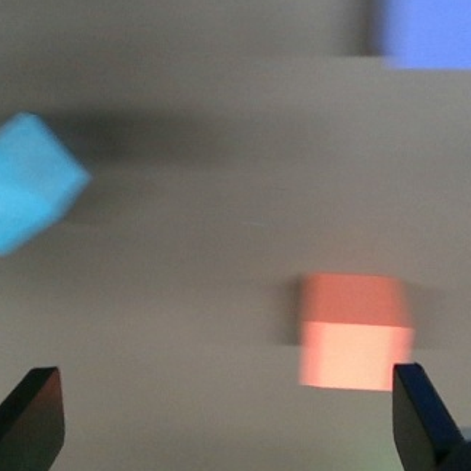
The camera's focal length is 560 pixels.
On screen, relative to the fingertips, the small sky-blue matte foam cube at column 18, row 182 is higher.
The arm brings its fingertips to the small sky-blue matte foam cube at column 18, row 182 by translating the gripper 0.141 m left, 0.031 m up and 0.191 m forward.
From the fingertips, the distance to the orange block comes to 0.244 m.
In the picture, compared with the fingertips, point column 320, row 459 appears lower.
